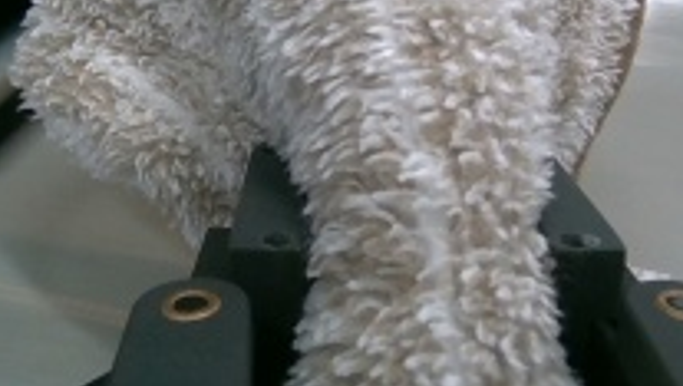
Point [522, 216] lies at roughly 76 mm from the camera.
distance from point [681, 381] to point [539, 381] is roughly 13 mm
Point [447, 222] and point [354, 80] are 19 mm apart.
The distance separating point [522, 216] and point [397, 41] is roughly 24 mm.
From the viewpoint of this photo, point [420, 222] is 74 mm away.
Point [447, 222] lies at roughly 74 mm from the camera.
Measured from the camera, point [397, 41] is 81 mm away.
